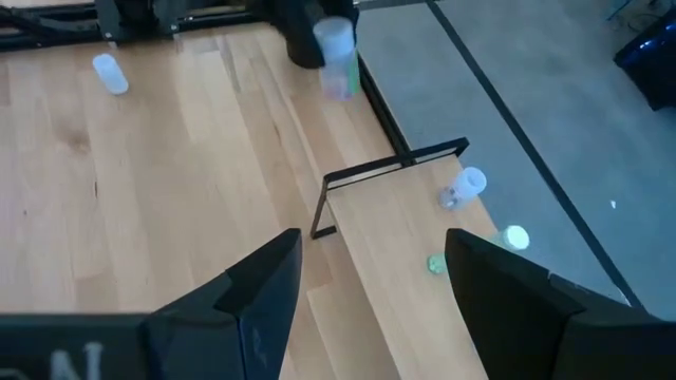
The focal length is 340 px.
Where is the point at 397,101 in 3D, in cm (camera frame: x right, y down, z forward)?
(31.9, -45.3, 179.0)

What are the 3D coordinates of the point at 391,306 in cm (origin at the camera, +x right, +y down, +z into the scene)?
(6.0, 12.9, 37.3)

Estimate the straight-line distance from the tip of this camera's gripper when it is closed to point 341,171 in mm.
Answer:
283

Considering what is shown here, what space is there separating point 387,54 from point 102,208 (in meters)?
1.740

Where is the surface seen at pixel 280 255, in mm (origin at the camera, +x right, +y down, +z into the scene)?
(-14, 17, 85)

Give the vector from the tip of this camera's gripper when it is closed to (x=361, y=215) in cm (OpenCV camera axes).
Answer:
(1.9, 1.4, 30.1)

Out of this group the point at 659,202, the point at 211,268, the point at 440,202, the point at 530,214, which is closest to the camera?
the point at 440,202

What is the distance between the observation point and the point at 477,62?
203.6cm

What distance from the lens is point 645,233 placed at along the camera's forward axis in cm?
175.4

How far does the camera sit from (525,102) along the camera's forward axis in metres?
1.977

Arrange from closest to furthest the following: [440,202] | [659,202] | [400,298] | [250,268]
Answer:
[250,268] → [400,298] → [440,202] → [659,202]

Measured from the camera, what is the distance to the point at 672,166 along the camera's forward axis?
1.997 metres

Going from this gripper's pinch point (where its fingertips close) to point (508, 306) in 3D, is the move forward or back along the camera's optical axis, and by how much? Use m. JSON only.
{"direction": "back", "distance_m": 0.037}

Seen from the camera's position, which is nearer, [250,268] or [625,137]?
[250,268]

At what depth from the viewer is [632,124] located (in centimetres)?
208.4

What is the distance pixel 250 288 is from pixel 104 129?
604 mm

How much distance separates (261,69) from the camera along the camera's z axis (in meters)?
0.654

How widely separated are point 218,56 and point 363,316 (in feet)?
1.743

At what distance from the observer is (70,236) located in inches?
18.48

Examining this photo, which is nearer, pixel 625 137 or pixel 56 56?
pixel 56 56

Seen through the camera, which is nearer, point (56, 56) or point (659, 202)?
point (56, 56)

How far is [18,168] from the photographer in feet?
1.616

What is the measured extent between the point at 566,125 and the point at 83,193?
228.4cm

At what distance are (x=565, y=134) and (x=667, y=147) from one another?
710 millimetres

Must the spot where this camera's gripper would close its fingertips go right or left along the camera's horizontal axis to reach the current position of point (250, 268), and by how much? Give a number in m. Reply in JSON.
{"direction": "left", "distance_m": 0.030}

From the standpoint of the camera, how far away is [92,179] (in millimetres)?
507

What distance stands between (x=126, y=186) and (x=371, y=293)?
0.399 metres
